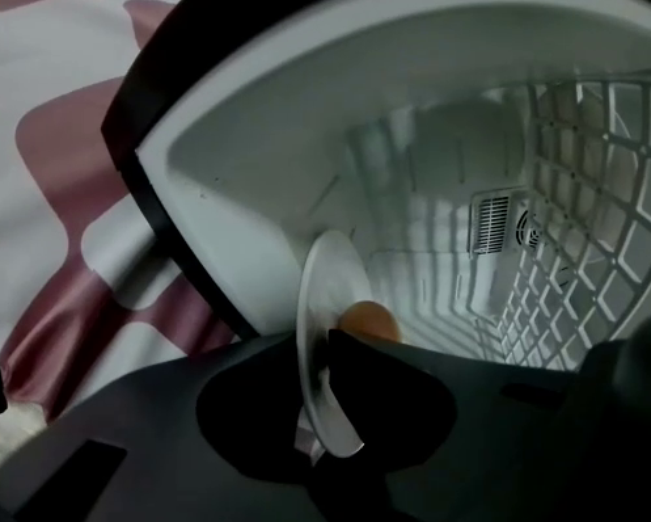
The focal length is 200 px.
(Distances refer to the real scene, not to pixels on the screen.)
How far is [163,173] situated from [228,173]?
0.02m

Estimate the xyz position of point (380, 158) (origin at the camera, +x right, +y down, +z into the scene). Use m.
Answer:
(0.065, -0.119, 0.207)

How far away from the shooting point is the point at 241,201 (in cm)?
7.3

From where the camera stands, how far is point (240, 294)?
79 millimetres

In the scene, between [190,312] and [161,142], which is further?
[190,312]

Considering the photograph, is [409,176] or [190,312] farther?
[409,176]

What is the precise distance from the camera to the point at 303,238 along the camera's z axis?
0.404ft

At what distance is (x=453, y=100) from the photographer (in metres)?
0.14

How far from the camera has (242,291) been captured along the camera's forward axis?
0.08 m

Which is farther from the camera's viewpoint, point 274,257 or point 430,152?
point 430,152

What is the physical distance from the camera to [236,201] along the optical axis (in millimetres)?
71

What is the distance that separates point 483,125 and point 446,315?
31.1cm

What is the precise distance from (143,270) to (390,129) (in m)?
0.24

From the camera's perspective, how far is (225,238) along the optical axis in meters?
0.07

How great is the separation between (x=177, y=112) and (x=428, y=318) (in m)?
0.41

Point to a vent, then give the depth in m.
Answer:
(494, 223), 0.216 m

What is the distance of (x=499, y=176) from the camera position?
0.582 ft

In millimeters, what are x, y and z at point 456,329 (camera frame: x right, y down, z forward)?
(227, 125, 306)
